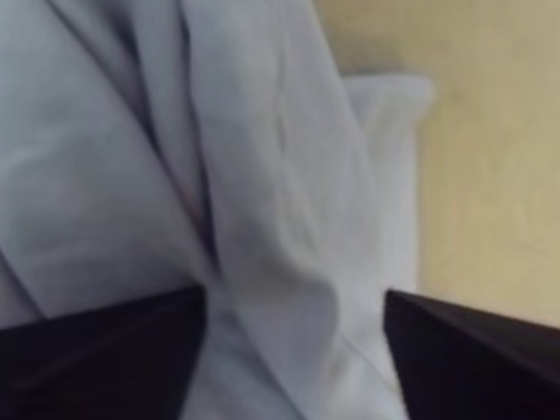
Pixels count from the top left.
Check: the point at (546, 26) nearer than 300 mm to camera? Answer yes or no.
Yes.

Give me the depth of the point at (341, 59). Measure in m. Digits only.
0.150

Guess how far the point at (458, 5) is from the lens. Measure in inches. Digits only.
6.7

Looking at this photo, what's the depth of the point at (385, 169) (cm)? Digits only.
16.1

